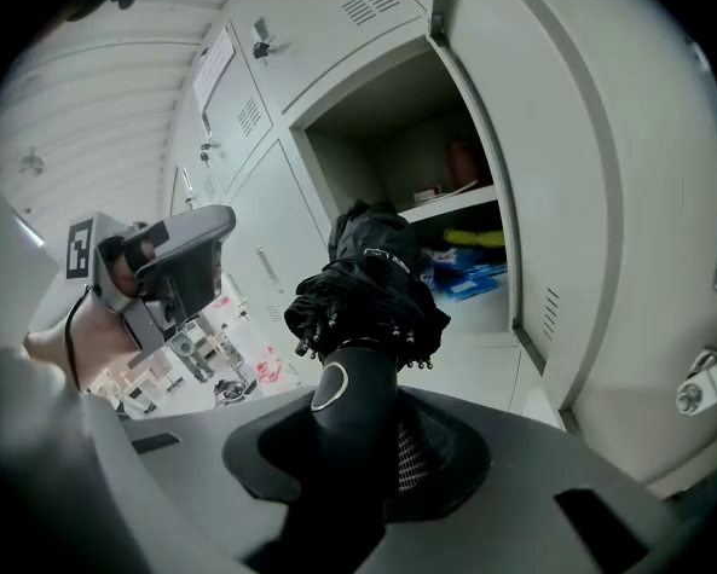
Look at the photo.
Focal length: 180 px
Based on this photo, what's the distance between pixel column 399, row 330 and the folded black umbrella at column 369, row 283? 3.1 centimeters
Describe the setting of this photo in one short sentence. It is an indoor room with a wall of pale metal lockers.
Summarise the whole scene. A folded black umbrella is in front of an open compartment in a bank of pale metal lockers, seen through a wide-angle lens. Inside the compartment is a shelf with a few items, including something blue and something yellow below it. On the left, a hand is in a grey device with a black-and-white square marker, with a cluttered room beyond.
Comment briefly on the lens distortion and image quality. Strong fisheye distortion with dark corners and a slightly soft image.
